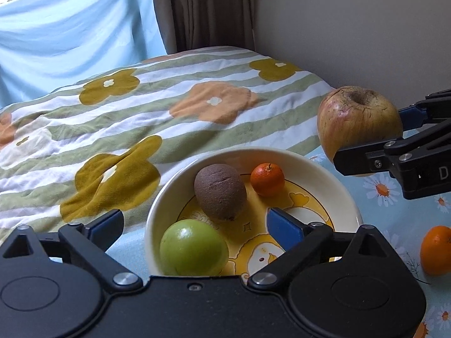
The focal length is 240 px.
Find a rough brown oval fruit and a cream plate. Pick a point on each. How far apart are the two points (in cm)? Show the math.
Rough brown oval fruit: pixel (220, 195), depth ≈ 21.1 cm
Cream plate: pixel (345, 195), depth ≈ 19.7 cm
Offset in the image plane ≈ 12.7 cm
Depth offset = 21.1 - 19.7 = 1.4 cm
Distance = √(offset in the image plane² + depth offset²) = √(12.7² + 1.4²) = 12.8 cm
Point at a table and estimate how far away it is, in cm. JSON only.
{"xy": [388, 223], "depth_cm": 19.7}
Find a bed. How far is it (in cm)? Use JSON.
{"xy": [72, 141], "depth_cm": 68.4}
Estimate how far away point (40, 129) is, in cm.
73.0
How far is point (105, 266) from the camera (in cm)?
6.7
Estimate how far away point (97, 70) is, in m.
1.256
